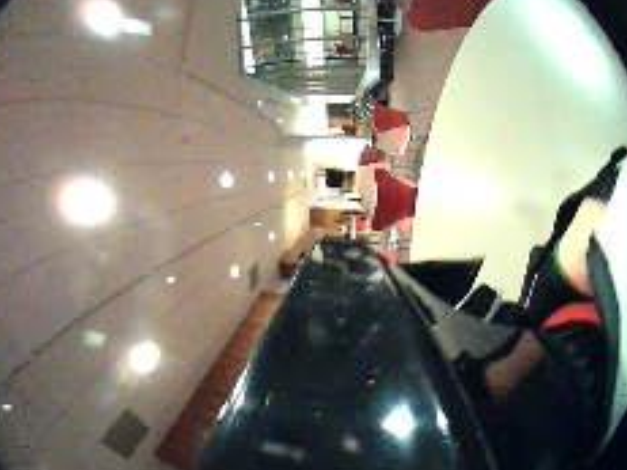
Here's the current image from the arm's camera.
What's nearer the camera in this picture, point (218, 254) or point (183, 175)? point (183, 175)
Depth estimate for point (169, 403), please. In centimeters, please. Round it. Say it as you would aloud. two hundred thirteen centimetres
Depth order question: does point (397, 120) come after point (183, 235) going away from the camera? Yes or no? no
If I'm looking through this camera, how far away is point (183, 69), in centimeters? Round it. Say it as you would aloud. one hundred eighty-five centimetres
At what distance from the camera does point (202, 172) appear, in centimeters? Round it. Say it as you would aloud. two hundred seventy-one centimetres
